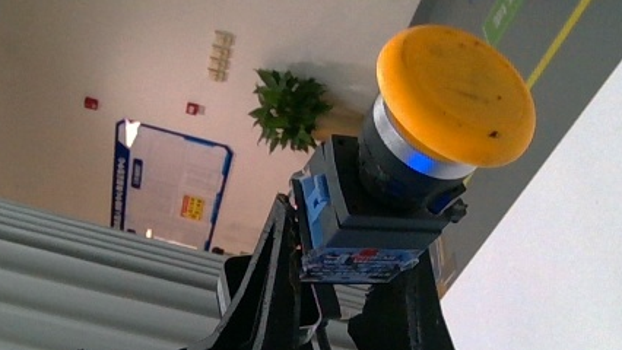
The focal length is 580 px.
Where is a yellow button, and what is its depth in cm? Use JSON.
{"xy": [459, 101], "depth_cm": 11.9}
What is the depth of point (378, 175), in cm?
13.8
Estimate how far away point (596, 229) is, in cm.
50.5
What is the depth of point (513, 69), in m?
0.128
